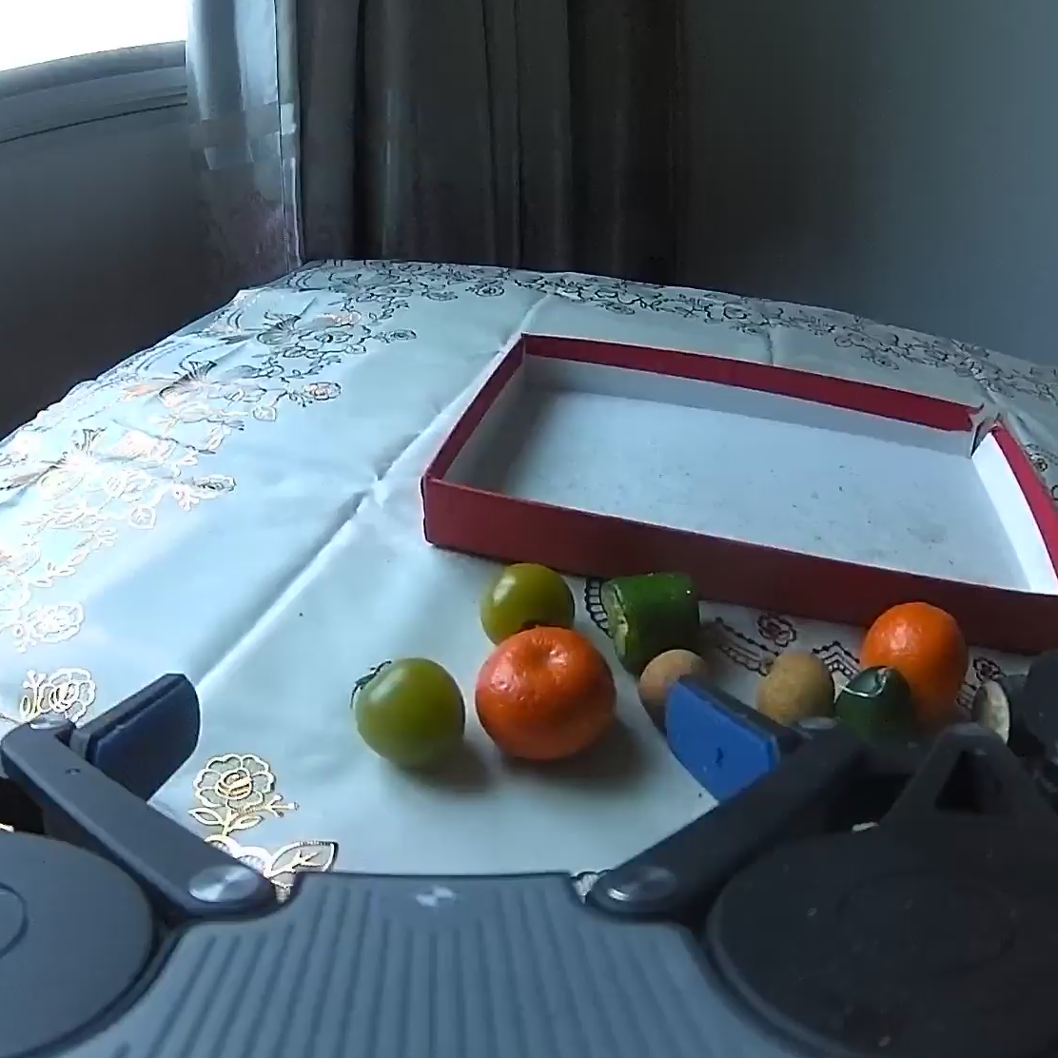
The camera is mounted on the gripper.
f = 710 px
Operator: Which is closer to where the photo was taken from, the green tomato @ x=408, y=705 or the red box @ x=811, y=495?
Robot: green tomato
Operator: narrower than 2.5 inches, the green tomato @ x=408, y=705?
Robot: Yes
